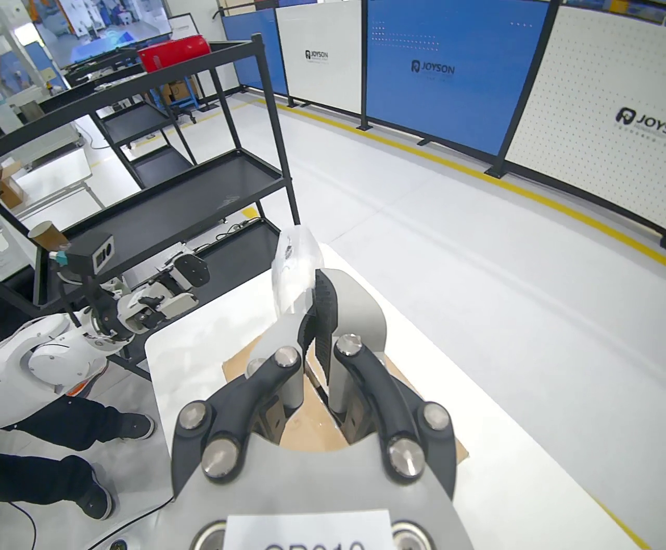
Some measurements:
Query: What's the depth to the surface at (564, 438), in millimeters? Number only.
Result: 903
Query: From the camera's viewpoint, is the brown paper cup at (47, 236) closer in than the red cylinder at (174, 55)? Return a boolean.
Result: False
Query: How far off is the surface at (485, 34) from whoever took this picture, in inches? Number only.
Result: 57.0
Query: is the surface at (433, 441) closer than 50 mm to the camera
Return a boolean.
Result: False
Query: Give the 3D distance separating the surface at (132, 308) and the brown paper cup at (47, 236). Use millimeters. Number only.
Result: 647
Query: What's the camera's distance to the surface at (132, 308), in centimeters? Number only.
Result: 34.5
